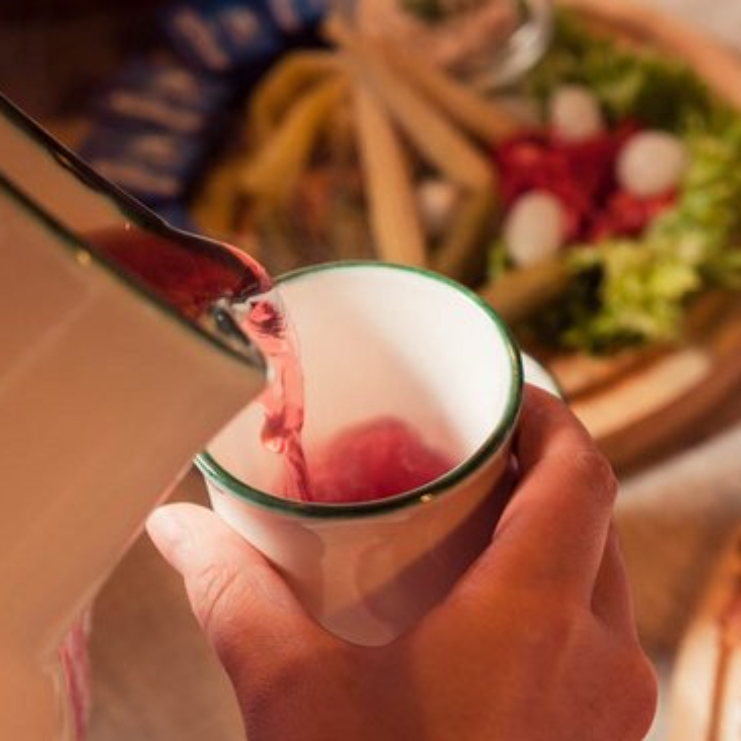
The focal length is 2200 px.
**How far does the camera sit from the white ceramic cup at (359, 383)?**
The white ceramic cup at (359, 383) sits about 53 cm away.

**What distance separates the surface at (399, 316) from the camera?**
51 cm from the camera.

**nearer the camera? the surface at (482, 241) or the surface at (339, 721)**
The closer one is the surface at (339, 721).

**I want to know how far the surface at (482, 697) is from the camera.**
Roughly 46 cm from the viewpoint.

**Can you estimate how far the surface at (482, 697) is from the white ceramic cup at (359, 383)?**
Somewhere around 10 cm.

**How far would I have to move to get from the surface at (339, 721) to the surface at (399, 316) in a straight line?**
Estimated: 10 cm.

